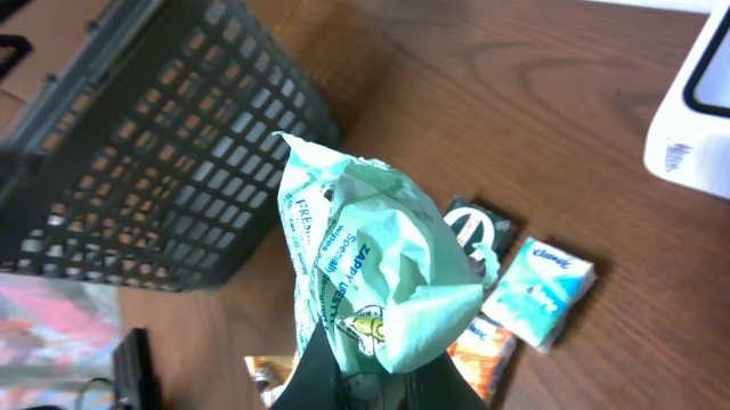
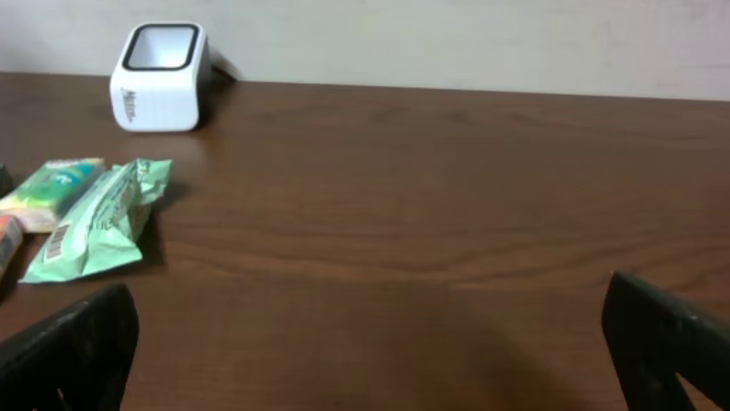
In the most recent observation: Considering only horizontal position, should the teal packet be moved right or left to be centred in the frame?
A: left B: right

B: right

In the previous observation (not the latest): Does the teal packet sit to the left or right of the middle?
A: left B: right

B: right

